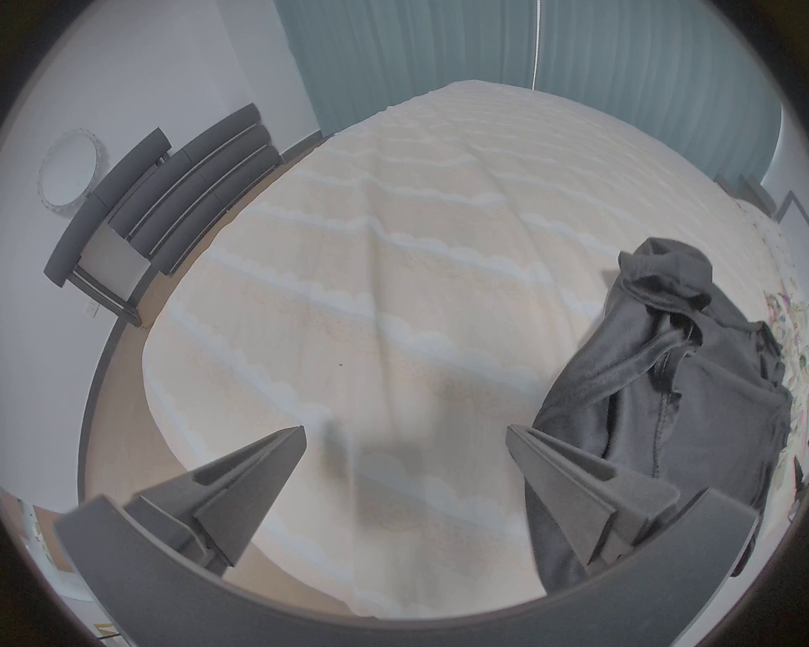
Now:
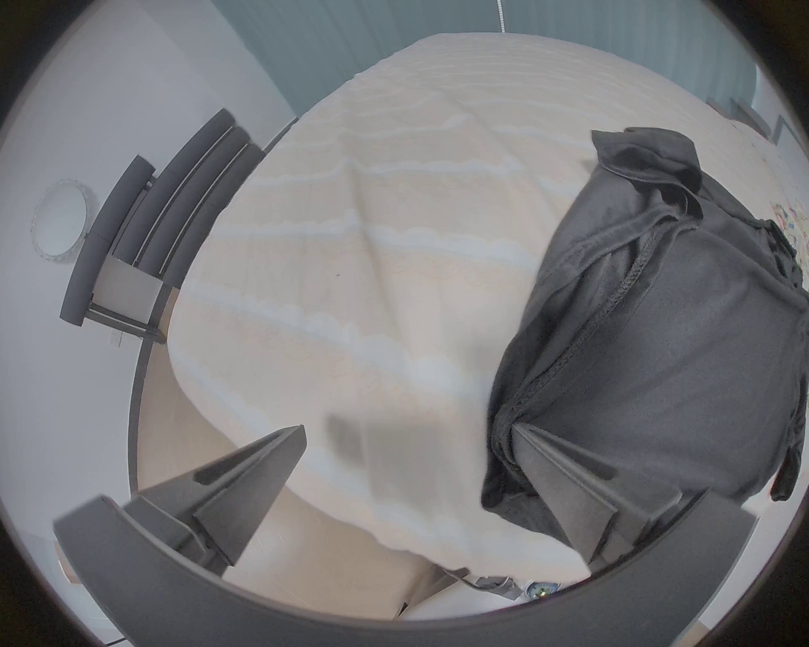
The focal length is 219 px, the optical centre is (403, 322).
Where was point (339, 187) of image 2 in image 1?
[354, 250]
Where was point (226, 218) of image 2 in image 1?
[225, 240]
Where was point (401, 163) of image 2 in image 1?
[425, 239]
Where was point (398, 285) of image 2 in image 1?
[406, 397]
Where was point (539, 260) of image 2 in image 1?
[547, 393]
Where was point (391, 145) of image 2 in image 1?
[416, 211]
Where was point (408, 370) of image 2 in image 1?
[405, 489]
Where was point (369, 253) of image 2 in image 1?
[379, 351]
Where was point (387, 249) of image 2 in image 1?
[399, 350]
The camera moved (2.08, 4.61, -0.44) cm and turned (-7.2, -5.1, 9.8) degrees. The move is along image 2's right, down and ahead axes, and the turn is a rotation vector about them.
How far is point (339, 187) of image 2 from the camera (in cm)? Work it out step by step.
In image 1: (354, 250)
Lens distortion: too large to triangulate
Depth ~ 17.0 cm
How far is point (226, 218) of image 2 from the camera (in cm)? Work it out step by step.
In image 1: (225, 240)
Lens distortion: too large to triangulate
Depth ~ 21.7 cm
